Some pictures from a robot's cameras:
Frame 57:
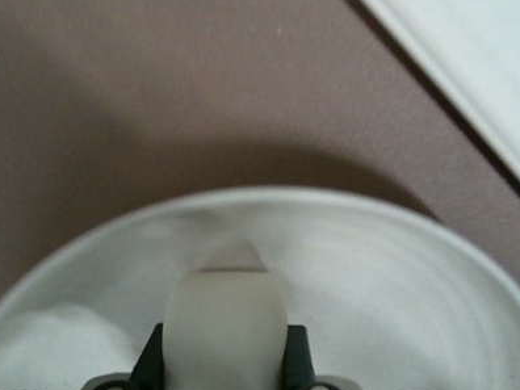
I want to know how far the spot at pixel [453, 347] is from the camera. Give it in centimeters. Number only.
17.3
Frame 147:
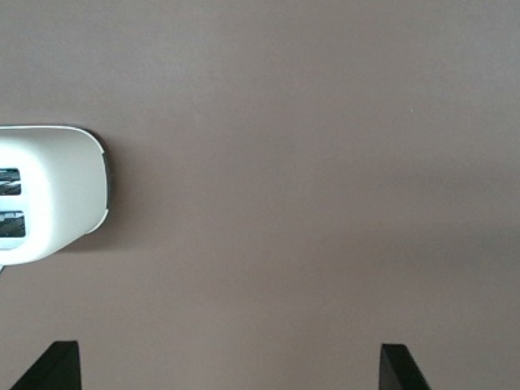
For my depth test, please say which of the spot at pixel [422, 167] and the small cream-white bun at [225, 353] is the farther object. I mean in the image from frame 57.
spot at pixel [422, 167]
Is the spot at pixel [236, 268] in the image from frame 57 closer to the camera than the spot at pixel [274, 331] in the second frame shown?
yes
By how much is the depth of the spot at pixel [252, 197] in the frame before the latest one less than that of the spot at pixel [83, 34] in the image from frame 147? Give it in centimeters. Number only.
46.3
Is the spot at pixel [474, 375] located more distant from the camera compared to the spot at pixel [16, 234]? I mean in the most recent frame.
yes
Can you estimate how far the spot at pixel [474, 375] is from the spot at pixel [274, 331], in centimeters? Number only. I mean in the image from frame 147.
26.4
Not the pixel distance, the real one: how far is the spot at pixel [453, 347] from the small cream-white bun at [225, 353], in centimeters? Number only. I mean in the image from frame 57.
8.5
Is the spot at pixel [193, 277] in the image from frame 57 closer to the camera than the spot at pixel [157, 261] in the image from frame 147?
yes
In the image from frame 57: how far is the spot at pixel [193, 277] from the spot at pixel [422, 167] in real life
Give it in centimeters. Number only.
7.8
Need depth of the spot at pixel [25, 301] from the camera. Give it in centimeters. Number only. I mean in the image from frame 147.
67.1
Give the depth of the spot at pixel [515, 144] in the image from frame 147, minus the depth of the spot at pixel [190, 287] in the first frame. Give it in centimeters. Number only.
46.3
